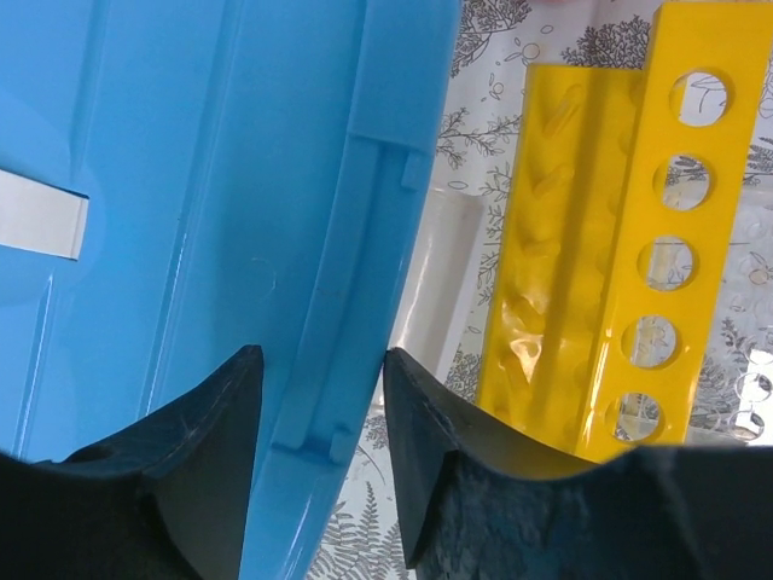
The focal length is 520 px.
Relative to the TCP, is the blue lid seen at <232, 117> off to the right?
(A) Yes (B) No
B
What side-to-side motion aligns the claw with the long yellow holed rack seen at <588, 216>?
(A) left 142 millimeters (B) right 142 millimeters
B
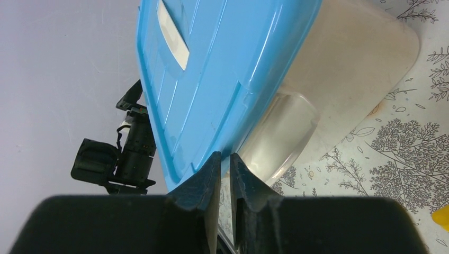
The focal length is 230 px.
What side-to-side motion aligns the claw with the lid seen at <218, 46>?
left 5 millimeters
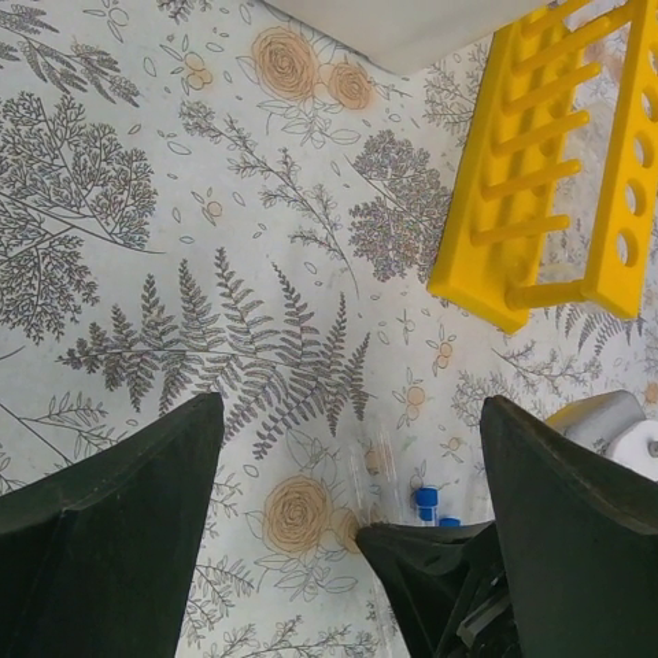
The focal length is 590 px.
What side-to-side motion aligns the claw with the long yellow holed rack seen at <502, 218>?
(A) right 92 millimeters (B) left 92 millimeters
A
